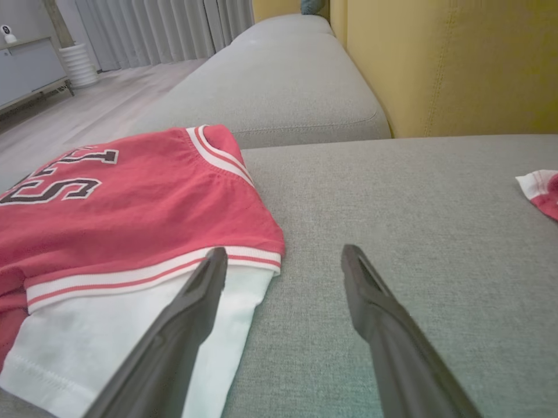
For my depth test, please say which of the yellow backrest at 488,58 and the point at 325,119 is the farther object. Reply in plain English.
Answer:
The point at 325,119, by depth.
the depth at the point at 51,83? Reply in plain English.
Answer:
It's about 248.7 cm away.
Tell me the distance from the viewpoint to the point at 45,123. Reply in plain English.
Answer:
About 207.6 cm from the camera.
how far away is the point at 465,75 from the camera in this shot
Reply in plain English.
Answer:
I'd estimate 41.6 cm.
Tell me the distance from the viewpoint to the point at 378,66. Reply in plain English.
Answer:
Roughly 68.2 cm from the viewpoint.
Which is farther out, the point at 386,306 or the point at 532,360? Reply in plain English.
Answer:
The more distant is the point at 532,360.
